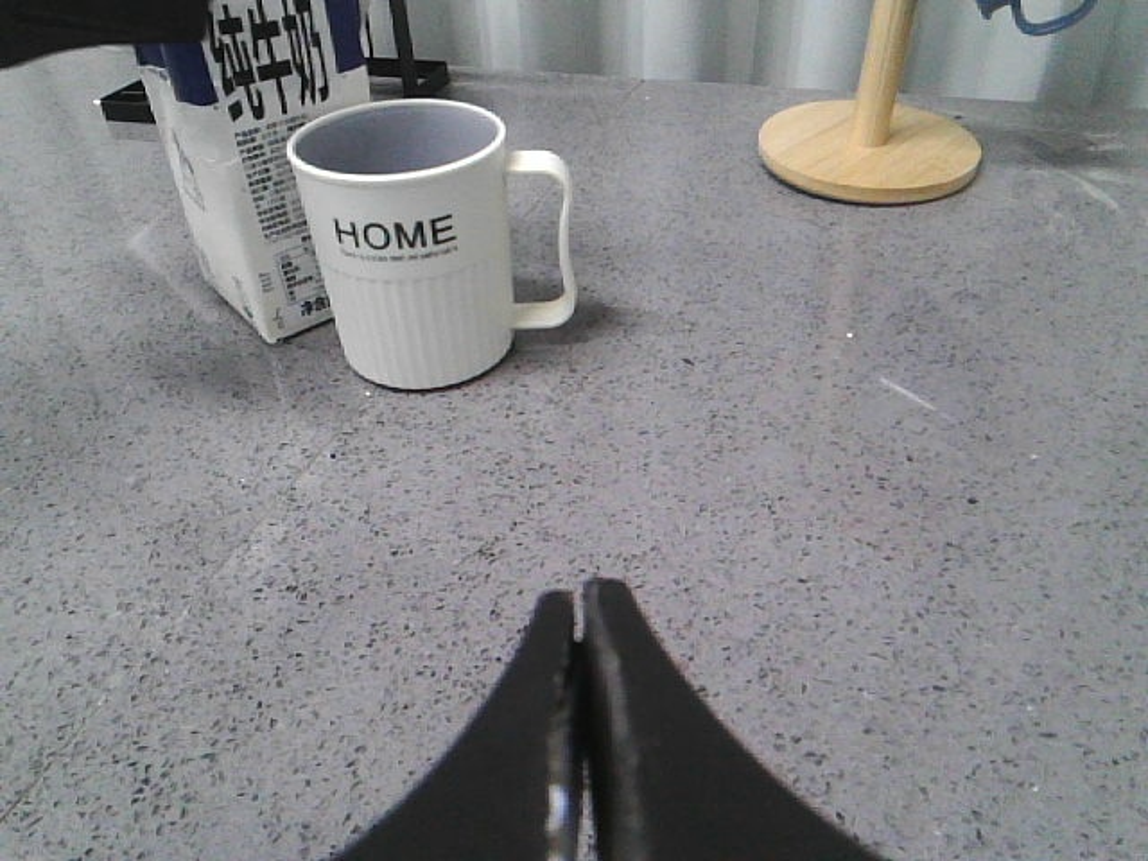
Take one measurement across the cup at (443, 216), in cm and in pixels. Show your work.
Physical size ≈ 11.1 cm
Endpoints: (410, 100), (486, 369)
Size in pixels = sqrt((486 - 410)^2 + (369 - 100)^2) = 280 px
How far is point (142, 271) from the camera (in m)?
0.463
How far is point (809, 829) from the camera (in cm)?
6.3
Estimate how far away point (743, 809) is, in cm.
6.6
